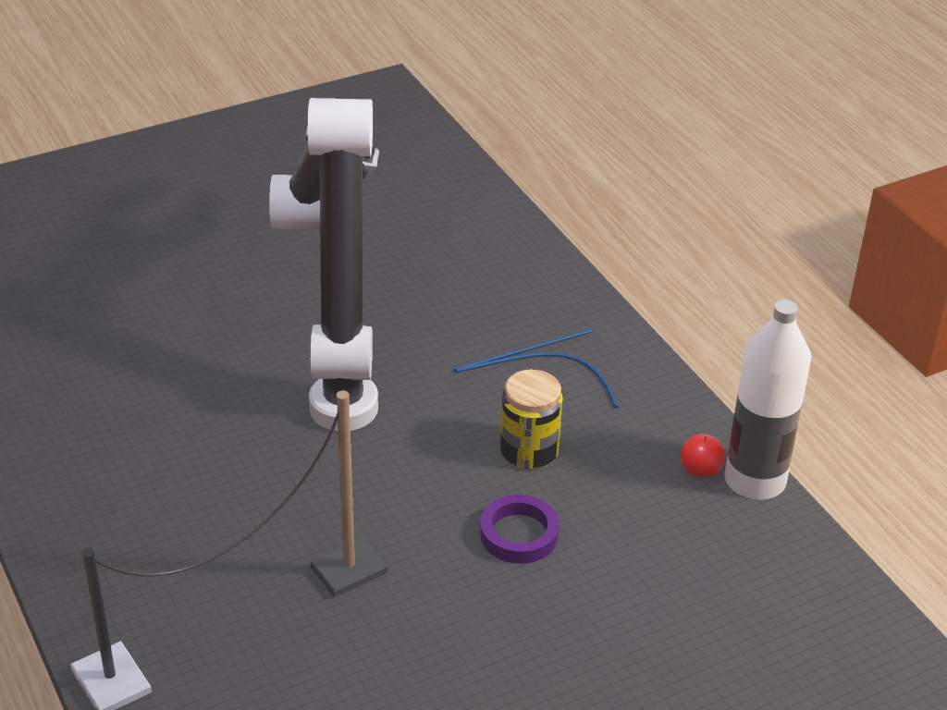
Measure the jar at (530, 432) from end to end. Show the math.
Real size ≈ 14.0 cm
Edge pixels: (529, 468), (533, 370)
Apparent size = √((533 - 529)² + (468 - 370)²) = 98 px
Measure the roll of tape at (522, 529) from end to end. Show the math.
Real size ≈ 10.5 cm
Edge pixels: (480, 529), (558, 529)
Apparent size = 558 - 480 = 78 px
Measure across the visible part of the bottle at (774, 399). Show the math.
Real size ≈ 8.7 cm
Edge pixels: (737, 393), (802, 404)
Apparent size = √((802 - 737)² + (404 - 393)²) = 66 px
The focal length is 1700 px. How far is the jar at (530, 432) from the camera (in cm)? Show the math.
Distance = focal length × real size / apparent size = 1700 × 14.0 / 98 = 242.9 cm
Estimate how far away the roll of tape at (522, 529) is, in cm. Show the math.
Distance = focal length × real size / apparent size = 1700 × 10.5 / 78 = 228.8 cm
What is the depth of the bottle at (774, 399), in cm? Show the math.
Distance = focal length × real size / apparent size = 1700 × 8.7 / 66 = 224.1 cm
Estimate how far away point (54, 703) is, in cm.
299.9
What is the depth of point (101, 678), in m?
2.10
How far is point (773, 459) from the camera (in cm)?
233.7
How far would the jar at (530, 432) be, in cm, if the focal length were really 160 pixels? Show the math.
Distance = focal length × real size / apparent size = 160 × 14.0 / 98 = 22.9 cm
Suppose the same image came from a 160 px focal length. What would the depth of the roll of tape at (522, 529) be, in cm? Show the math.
Distance = focal length × real size / apparent size = 160 × 10.5 / 78 = 21.5 cm
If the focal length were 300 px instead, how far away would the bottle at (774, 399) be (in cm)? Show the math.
Distance = focal length × real size / apparent size = 300 × 8.7 / 66 = 39.5 cm
